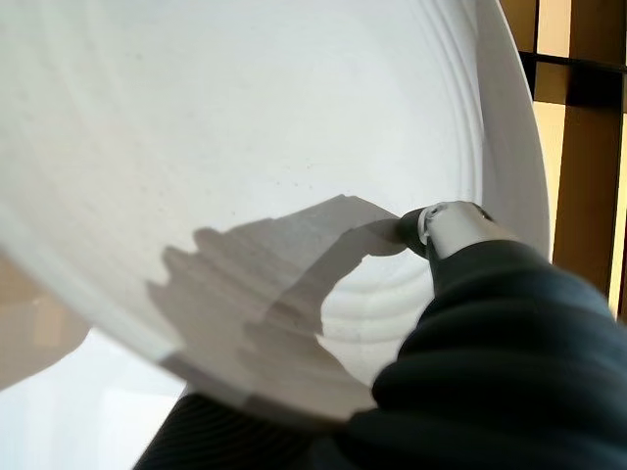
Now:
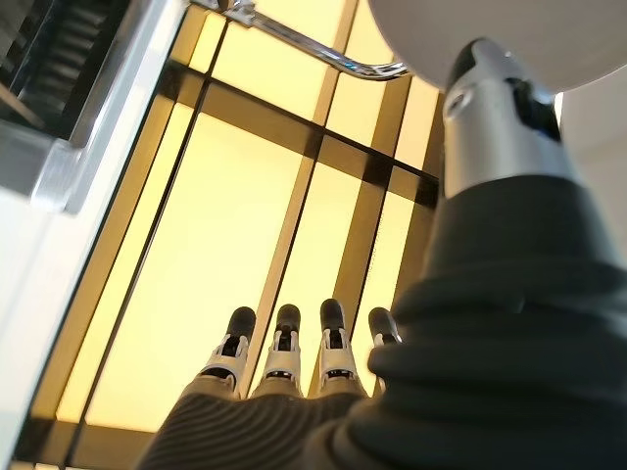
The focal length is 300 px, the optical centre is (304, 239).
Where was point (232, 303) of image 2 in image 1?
[376, 261]
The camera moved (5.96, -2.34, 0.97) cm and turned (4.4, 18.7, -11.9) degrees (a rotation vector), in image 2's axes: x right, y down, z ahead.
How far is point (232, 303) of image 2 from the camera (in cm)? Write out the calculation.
Match in image 1: (376, 261)
Lens distortion: small
Without the rotation = (376, 261) rotated by (-4.4, -18.7, 11.9) degrees = (269, 288)
Parallax in x = 269 - 232 = 37 px
Pixels from centre = 269 - 304 = -35 px
Depth = (focal length × move right - pixels from centre × move ahead) / parallax = (300 × 5.96 - (-35) × 0.97) / 37 = (1788 - (-33.95)) / 37 = 1821.95 / 37 = 49.2 cm
